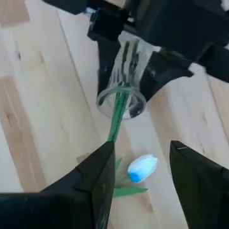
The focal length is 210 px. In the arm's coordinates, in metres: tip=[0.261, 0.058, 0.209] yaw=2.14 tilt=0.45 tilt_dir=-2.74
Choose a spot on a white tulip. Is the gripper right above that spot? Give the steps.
White tulip: at (142, 166)
Where the gripper would land: (120, 138)
Gap right in the image ≈ 0.030 m
Gap up in the image ≈ -0.040 m
Image right, in the arm's axes = (cos(yaw), sin(yaw)) = (cos(2.14), sin(2.14)) = (-0.539, 0.842)
Image up, in the arm's axes = (-sin(yaw), cos(yaw)) = (-0.842, -0.539)
Move = gap right × image right + gap up × image up = 0.030 × (-0.539, 0.842) + (-0.040) × (-0.842, -0.539) = (0.018, 0.047) m
Goal = tip + move = (0.261, 0.058) + (0.018, 0.047) = (0.279, 0.105) m
Distance to move = √(0.018² + 0.047²) = 0.050 m
Lined up (within 0.02 m)? 0.050 ≥ 0.02, so no
